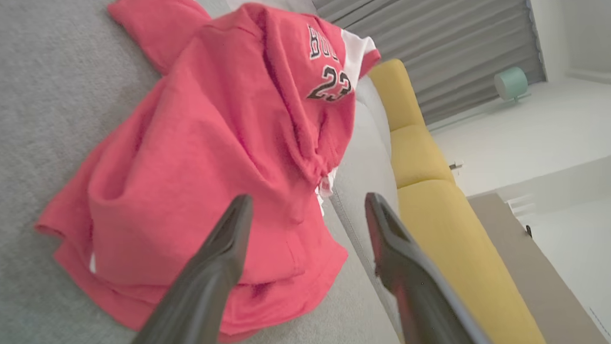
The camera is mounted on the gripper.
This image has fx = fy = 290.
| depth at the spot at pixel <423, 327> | 64 mm |
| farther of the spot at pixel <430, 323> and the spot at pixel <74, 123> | the spot at pixel <74, 123> |
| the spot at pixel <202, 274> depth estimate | 69 mm |
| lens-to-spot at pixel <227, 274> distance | 74 mm |
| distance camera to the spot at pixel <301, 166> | 174 mm |
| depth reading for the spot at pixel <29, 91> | 124 mm |
